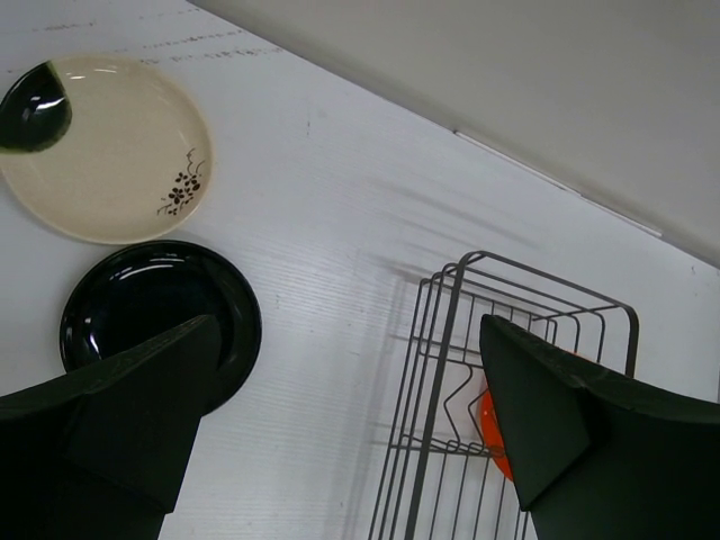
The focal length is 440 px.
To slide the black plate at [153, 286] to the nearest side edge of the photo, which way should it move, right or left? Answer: left
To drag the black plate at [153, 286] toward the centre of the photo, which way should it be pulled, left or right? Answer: right
